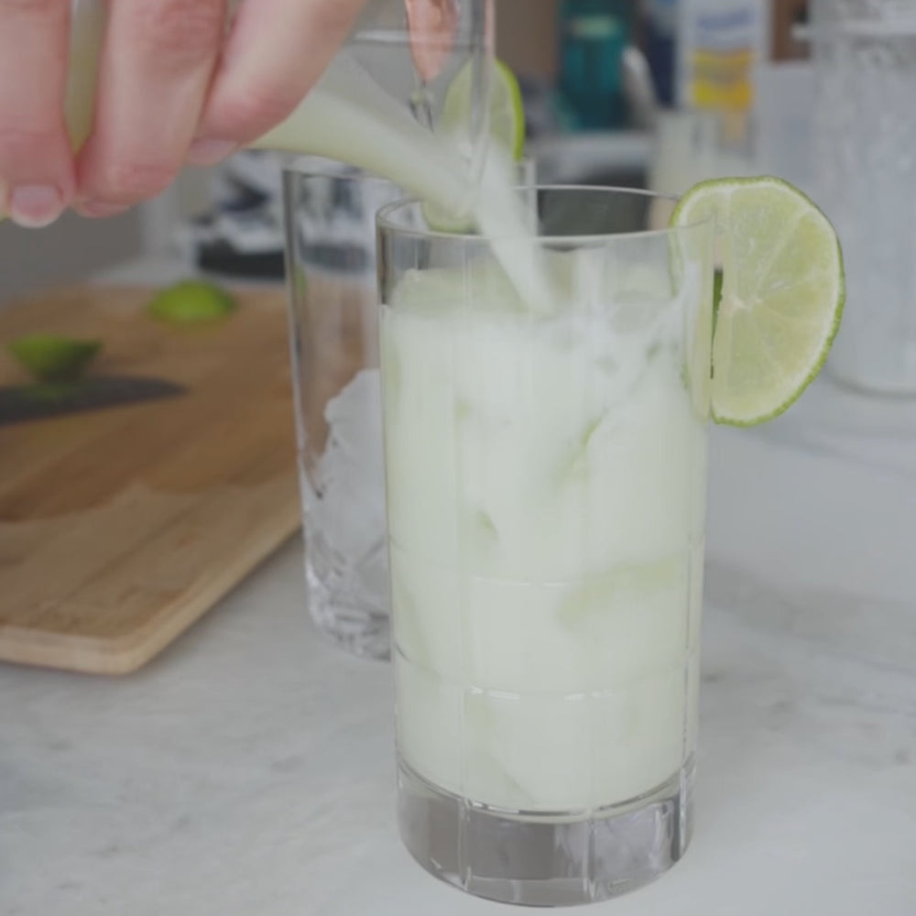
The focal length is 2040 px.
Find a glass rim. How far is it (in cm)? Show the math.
Pixel: (540, 239)
Edges: (376, 223), (711, 217)
Size in pixels = sqrt((711 - 376)**2 + (223 - 217)**2) = 335 px
Actual size ~ 7.4 cm
Depth = focal length * actual size / size in pixels = 2040 * 7.4 / 335 = 45.1 cm
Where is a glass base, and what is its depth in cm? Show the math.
Pixel: (546, 843)
Edges: (403, 840), (689, 843)
Size in pixels = sqrt((689 - 403)**2 + (843 - 840)**2) = 286 px
Actual size ~ 6.5 cm
Depth = focal length * actual size / size in pixels = 2040 * 6.5 / 286 = 46.4 cm
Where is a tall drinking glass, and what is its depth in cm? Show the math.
Pixel: (544, 539)
Edges: (544, 902), (550, 188)
Size in pixels = sqrt((550 - 544)**2 + (902 - 188)**2) = 714 px
Actual size ~ 15.8 cm
Depth = focal length * actual size / size in pixels = 2040 * 15.8 / 714 = 45.1 cm
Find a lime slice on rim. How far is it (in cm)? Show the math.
Pixel: (768, 293)
Edges: (763, 178), (772, 418)
Size in pixels = sqrt((772 - 763)**2 + (418 - 178)**2) = 240 px
Actual size ~ 5.6 cm
Depth = focal length * actual size / size in pixels = 2040 * 5.6 / 240 = 47.6 cm
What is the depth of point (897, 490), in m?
0.66
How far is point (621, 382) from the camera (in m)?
0.44
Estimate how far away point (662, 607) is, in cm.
45.8
